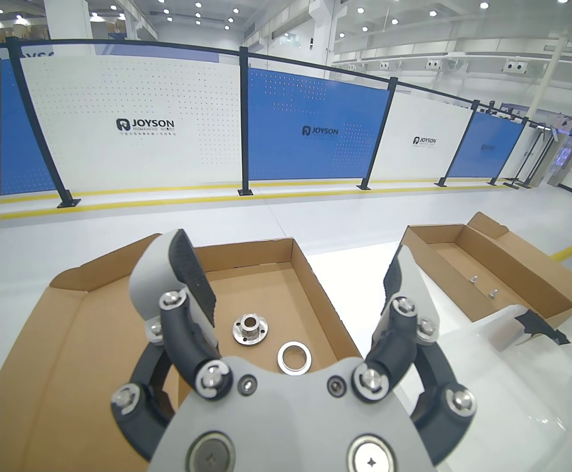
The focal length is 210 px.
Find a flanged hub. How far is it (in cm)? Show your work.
Pixel: (251, 330)
Opposite edges: (232, 330), (268, 330)
Size in pixels = 268 - 232 = 36 px
True size ≈ 5.8 cm
Distance = focal length × true size / size in pixels = 210 × 5.8 / 36 = 33.8 cm
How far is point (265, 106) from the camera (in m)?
1.743
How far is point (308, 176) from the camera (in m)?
2.322
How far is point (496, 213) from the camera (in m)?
2.498
